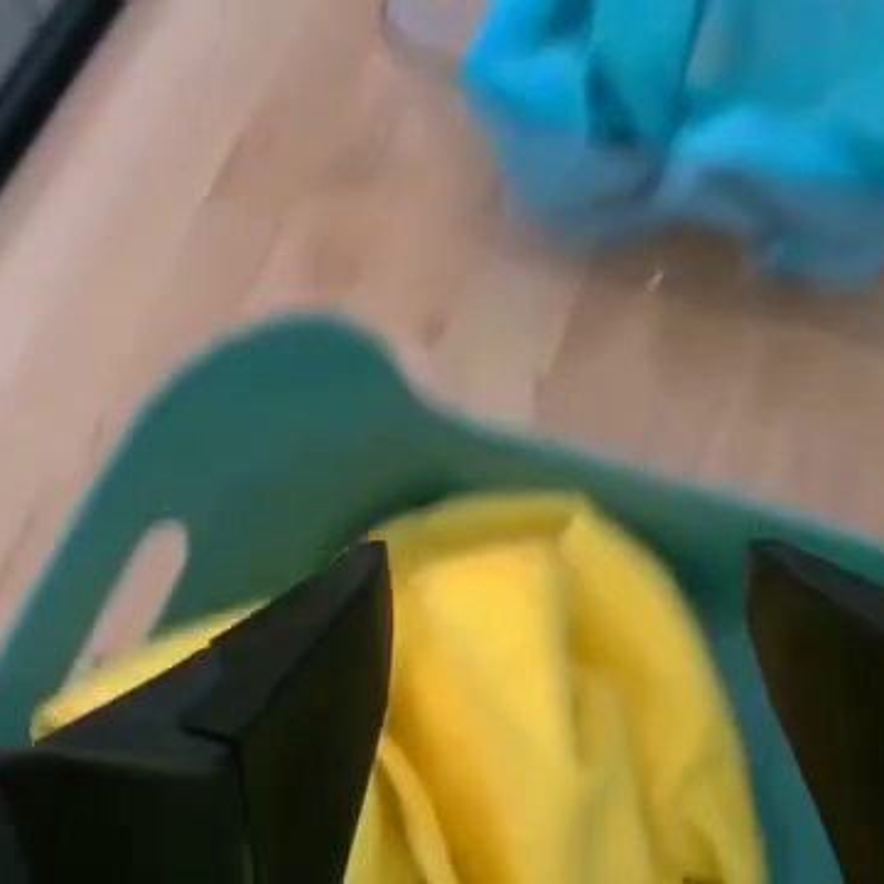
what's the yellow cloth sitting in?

a green bin with a handle slot

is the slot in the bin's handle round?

no, it's long and narrow

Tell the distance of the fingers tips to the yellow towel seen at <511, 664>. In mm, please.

I'd put it at 90 millimeters.

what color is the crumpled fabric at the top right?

bright blue

